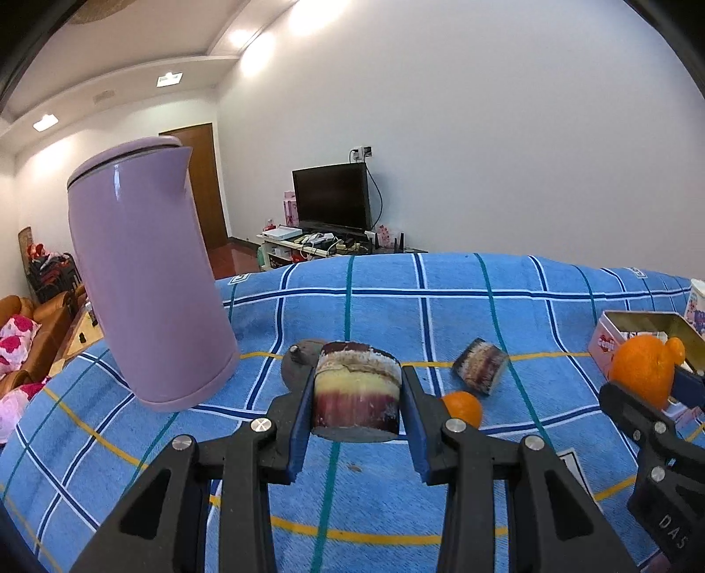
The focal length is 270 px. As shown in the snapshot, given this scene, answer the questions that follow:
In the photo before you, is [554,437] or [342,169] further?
[342,169]

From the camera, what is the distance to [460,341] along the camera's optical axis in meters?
0.250

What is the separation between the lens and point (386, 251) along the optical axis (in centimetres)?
149.2

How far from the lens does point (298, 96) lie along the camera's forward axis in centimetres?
180.9

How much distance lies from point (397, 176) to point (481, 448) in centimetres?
168.6

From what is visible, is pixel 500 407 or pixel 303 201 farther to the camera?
pixel 303 201

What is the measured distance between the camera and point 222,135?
3144 millimetres

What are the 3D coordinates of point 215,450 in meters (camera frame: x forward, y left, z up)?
(0.066, 0.043, -0.045)

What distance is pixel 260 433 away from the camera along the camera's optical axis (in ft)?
0.233

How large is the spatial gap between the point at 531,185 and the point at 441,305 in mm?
1167

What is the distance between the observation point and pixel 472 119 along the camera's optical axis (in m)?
1.040

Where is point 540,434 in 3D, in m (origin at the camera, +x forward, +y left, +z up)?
(0.150, -0.139, -0.098)

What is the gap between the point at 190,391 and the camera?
7.88 inches

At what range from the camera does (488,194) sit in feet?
3.830

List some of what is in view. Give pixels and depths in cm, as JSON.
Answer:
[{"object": "tall lilac kettle", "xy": [150, 282], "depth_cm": 16.1}]

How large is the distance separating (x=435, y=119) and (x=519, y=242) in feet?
2.600

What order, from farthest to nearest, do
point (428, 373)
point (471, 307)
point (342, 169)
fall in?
point (342, 169), point (471, 307), point (428, 373)

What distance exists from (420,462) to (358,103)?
6.491ft
